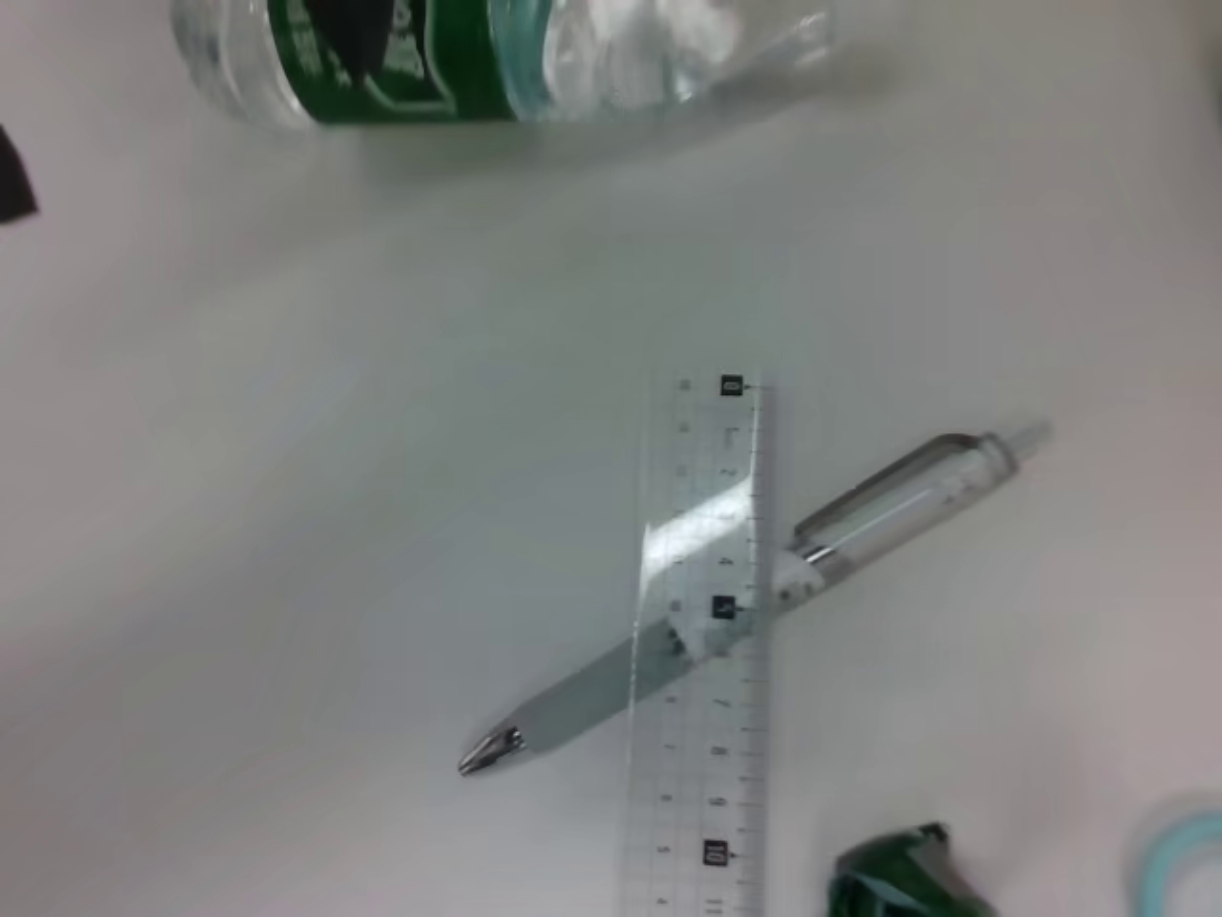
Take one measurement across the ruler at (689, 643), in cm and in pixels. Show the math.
Actual span ≈ 2.8 cm
Edge pixels: (637, 642), (767, 646)
Apparent span = √((767 − 637)² + (646 − 642)²) = 130 px
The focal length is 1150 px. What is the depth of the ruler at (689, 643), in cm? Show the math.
Depth = focal length × actual span ÷ apparent span = 1150 × 2.8 ÷ 130 = 24.8 cm
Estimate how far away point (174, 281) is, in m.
0.312
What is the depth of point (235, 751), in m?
0.264
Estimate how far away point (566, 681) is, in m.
0.257
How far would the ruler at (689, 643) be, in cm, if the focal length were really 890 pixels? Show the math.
Depth = focal length × actual span ÷ apparent span = 890 × 2.8 ÷ 130 = 19.2 cm
